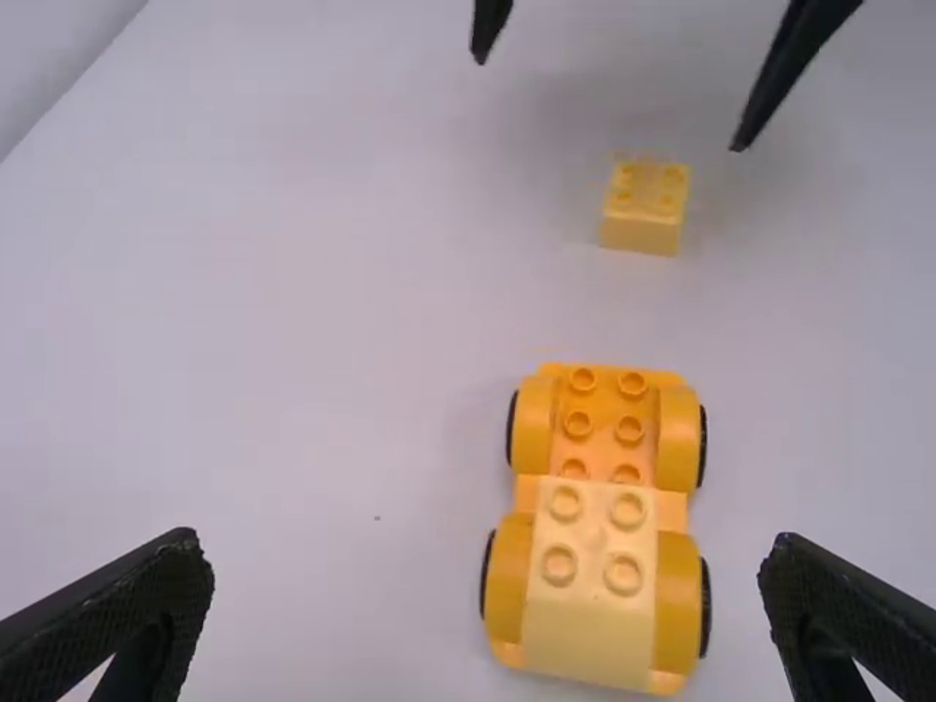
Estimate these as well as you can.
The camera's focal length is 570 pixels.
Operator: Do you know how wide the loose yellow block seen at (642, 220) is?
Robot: Best guess: 3.2 centimetres.
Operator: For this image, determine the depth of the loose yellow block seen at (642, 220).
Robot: The depth is 22.8 centimetres.
